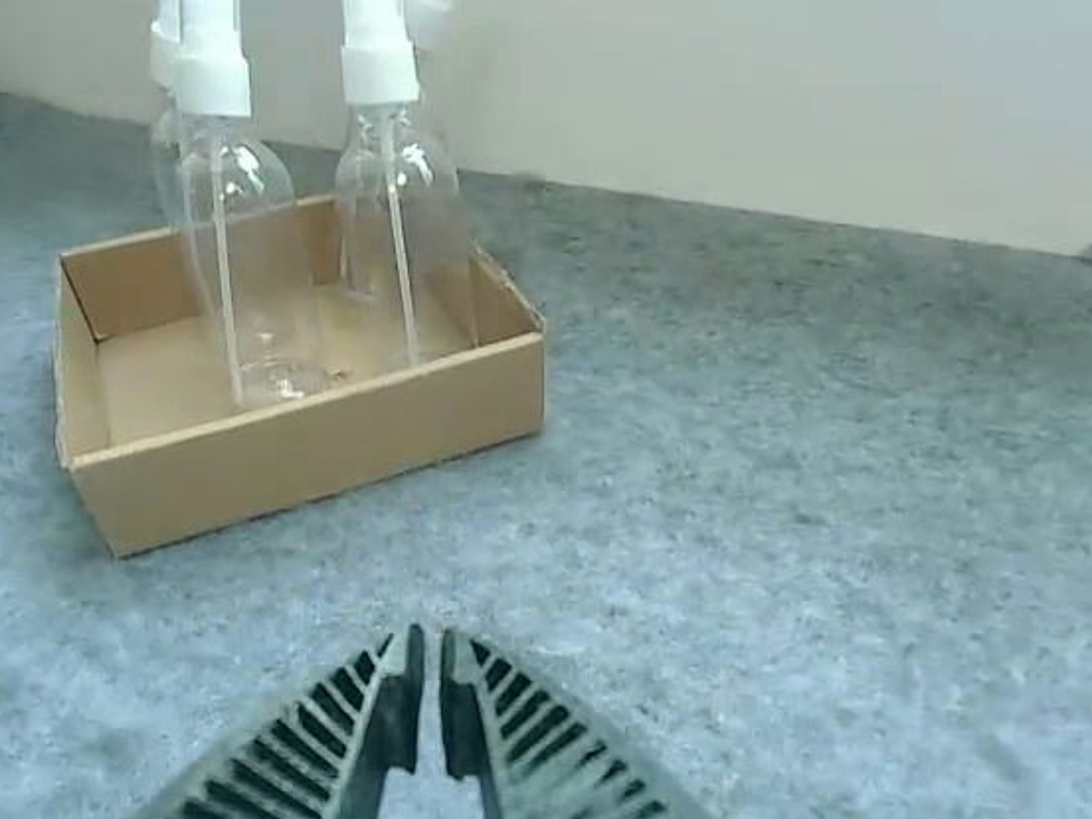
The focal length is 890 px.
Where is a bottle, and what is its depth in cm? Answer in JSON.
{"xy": [398, 202], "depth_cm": 28.7}
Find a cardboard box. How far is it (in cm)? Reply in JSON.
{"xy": [161, 459], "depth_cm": 26.4}
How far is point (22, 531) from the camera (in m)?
0.30
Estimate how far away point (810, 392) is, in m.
0.33
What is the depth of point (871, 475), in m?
0.29
